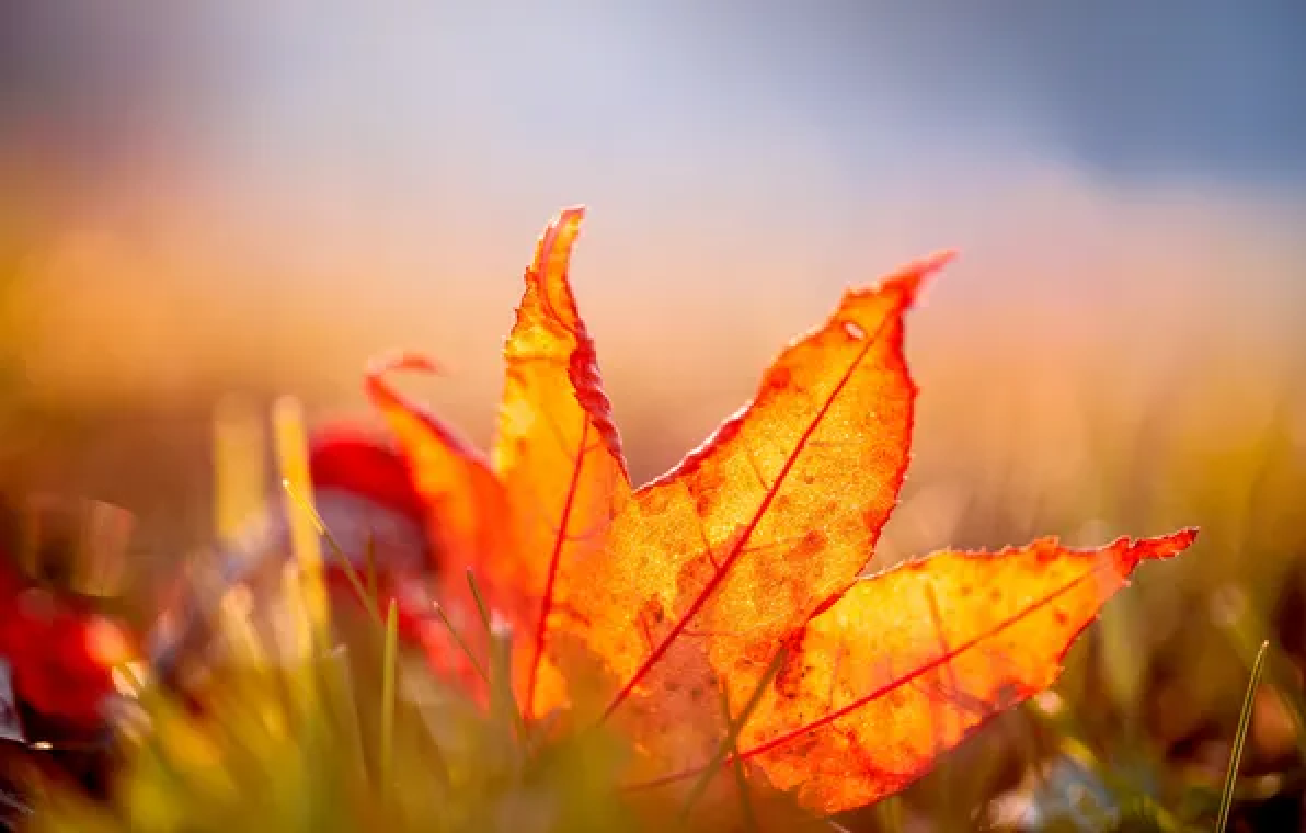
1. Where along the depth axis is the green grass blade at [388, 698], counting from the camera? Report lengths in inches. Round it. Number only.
8
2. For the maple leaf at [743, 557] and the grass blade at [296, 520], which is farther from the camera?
grass blade
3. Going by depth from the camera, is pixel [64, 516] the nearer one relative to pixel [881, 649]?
No
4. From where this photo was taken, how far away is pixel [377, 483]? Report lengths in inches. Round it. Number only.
13
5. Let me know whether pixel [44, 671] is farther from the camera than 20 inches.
No
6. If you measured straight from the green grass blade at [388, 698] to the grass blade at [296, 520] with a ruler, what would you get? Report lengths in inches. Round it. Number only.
2
